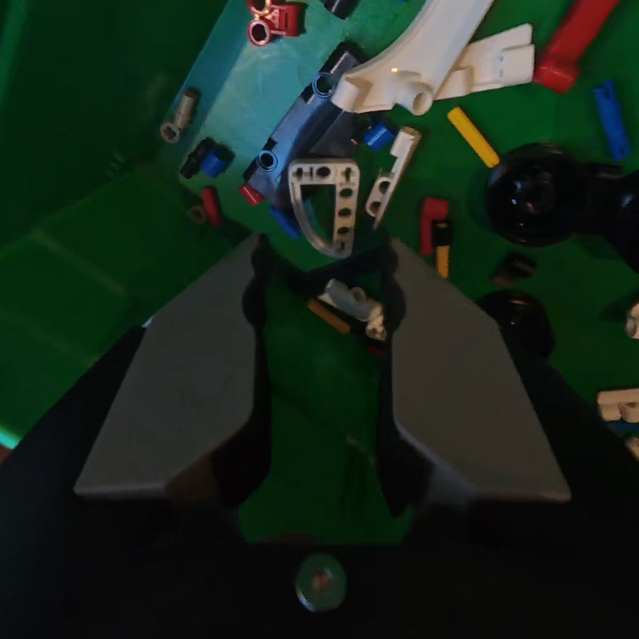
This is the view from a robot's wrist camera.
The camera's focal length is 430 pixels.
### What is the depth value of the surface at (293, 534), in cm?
~14 cm

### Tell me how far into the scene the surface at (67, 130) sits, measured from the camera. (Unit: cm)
~11 cm

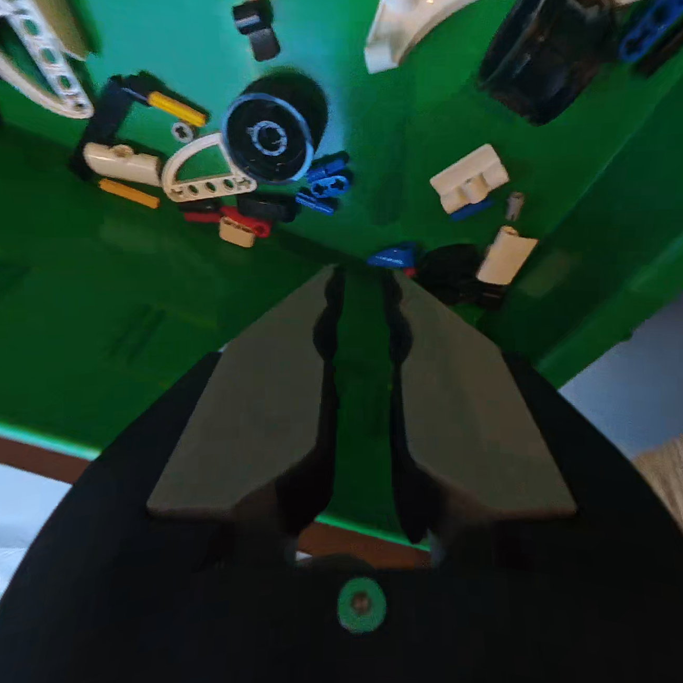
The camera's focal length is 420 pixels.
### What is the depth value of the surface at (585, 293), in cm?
~13 cm

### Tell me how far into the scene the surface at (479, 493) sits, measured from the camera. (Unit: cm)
~7 cm

